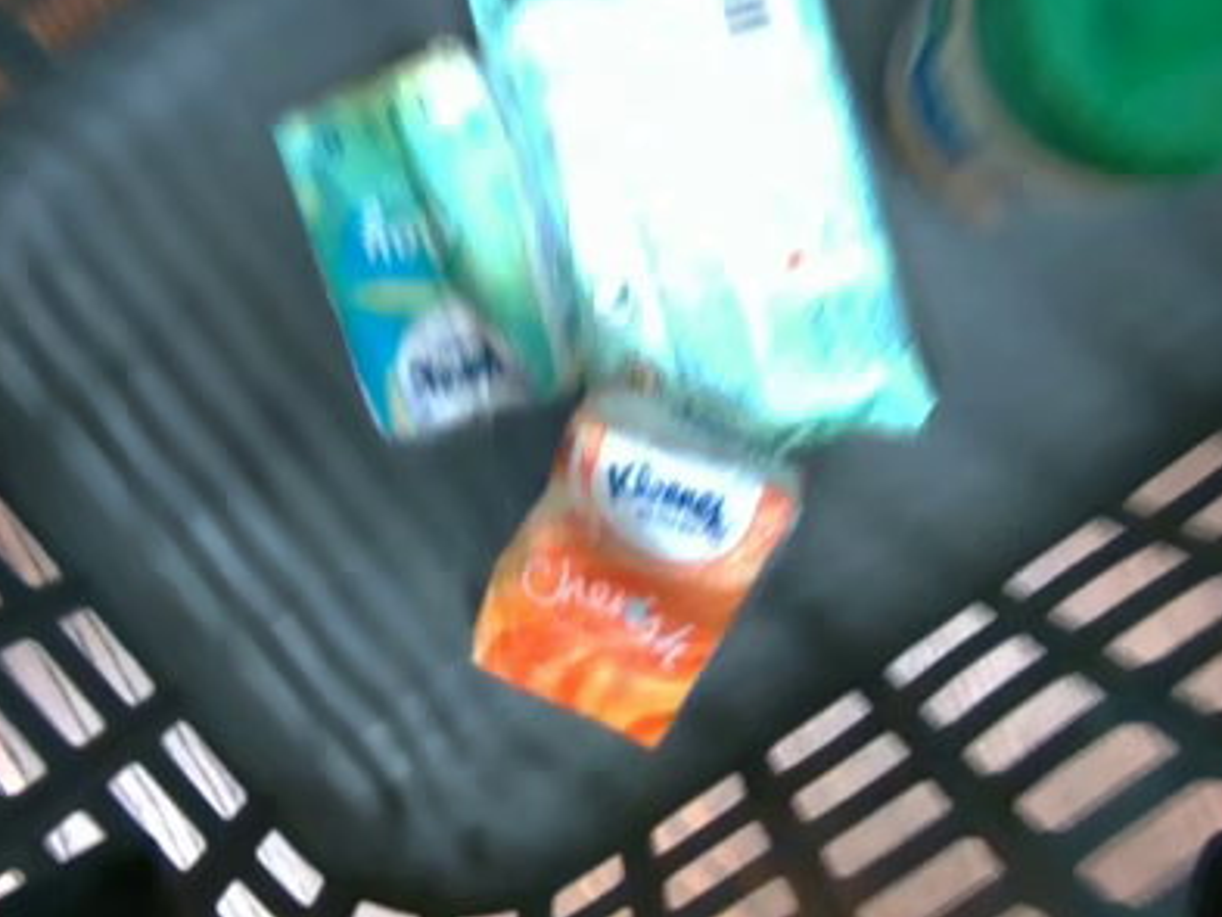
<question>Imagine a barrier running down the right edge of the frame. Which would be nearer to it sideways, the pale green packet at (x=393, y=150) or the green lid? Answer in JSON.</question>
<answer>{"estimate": "the green lid"}</answer>
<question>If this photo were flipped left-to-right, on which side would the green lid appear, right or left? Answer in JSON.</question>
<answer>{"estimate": "left"}</answer>
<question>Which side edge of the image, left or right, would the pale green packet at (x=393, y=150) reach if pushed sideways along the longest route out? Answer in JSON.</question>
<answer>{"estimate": "right"}</answer>
